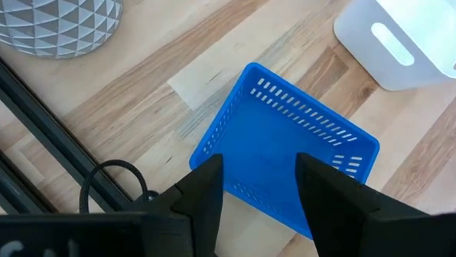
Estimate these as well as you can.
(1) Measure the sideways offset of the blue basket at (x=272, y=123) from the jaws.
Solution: Right by 31 millimetres
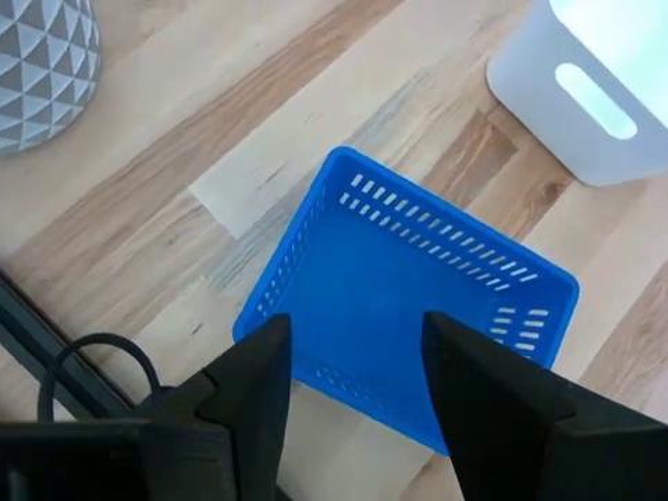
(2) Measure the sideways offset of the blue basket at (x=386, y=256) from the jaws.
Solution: Right by 34 millimetres
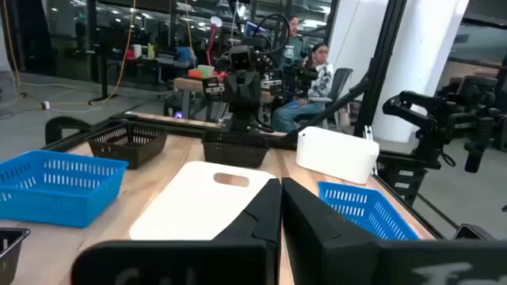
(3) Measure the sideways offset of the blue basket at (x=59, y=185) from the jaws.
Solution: Left by 328 millimetres
